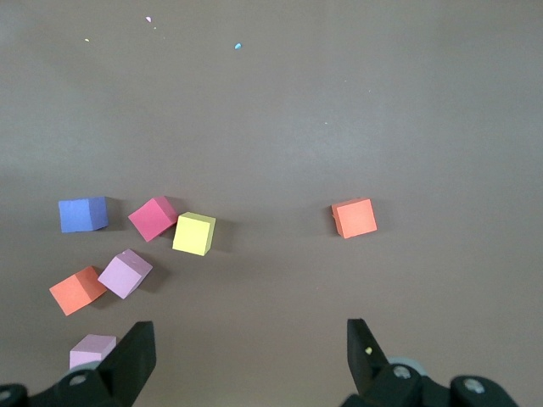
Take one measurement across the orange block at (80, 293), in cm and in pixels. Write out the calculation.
Physical size ≈ 6.1 cm
Opposite edges: (70, 277), (87, 304)
Apparent size = √((87 − 70)² + (304 − 277)²) = 32 px
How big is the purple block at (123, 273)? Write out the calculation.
Physical size ≈ 7.7 cm
Opposite edges: (111, 290), (137, 256)
Apparent size = √((137 − 111)² + (290 − 256)²) = 43 px
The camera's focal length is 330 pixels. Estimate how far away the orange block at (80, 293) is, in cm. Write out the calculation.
Depth = focal length × physical size / apparent size = 330 × 6.1 / 32 = 62.9 cm
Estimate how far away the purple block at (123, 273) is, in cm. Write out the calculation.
Depth = focal length × physical size / apparent size = 330 × 7.7 / 43 = 59.1 cm
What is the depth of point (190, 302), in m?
0.675
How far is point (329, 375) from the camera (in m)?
0.685
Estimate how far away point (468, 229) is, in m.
0.647
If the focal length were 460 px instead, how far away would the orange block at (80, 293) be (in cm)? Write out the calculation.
Depth = focal length × physical size / apparent size = 460 × 6.1 / 32 = 87.7 cm
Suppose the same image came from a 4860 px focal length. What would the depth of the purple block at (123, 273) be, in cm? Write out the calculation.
Depth = focal length × physical size / apparent size = 4860 × 7.7 / 43 = 870.3 cm
